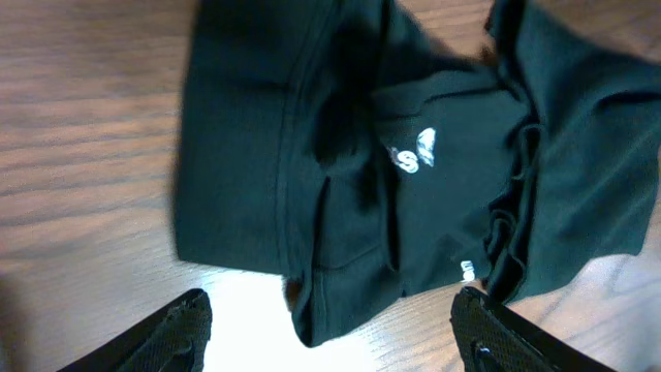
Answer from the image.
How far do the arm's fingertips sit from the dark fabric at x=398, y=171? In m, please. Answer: ~0.087 m
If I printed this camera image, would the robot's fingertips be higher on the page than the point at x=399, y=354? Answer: yes
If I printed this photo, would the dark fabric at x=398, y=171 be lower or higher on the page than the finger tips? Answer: higher
